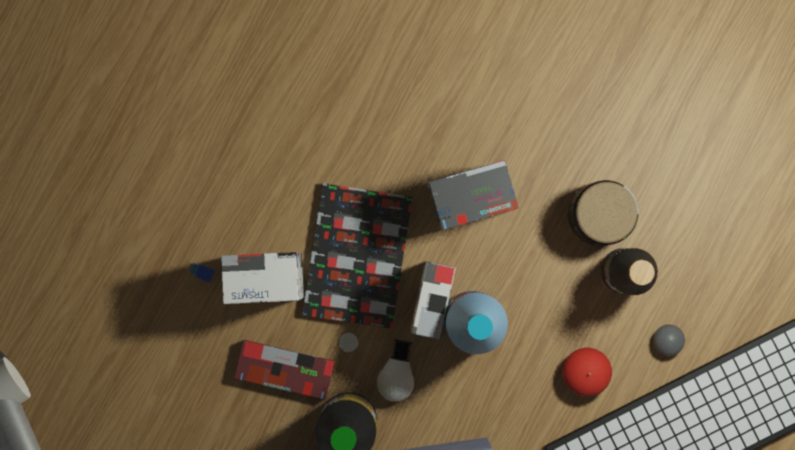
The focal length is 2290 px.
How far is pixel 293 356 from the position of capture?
9.863ft

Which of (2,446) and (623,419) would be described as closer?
(2,446)

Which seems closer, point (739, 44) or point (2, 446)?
point (2, 446)

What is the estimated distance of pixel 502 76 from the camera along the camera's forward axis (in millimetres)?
3034

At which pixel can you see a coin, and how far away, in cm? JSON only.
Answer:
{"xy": [348, 342], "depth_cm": 302.8}

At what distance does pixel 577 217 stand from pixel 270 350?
0.441 metres

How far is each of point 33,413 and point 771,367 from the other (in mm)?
974

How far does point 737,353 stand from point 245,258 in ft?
2.185

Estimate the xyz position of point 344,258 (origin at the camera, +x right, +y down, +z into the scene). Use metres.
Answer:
(-0.070, 0.044, 3.015)

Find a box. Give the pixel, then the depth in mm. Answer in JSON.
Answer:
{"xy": [472, 195], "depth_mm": 2861}

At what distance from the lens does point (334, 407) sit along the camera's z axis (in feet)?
9.303

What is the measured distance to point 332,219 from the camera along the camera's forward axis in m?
3.015

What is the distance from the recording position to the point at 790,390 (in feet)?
9.884

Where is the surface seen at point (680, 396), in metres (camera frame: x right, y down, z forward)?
(0.371, 0.225, 3.013)

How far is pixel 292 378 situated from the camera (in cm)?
300.6

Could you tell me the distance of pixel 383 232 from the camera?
3015 mm

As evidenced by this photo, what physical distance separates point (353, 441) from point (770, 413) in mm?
611

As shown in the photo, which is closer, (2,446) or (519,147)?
(2,446)

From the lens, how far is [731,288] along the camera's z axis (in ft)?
9.944
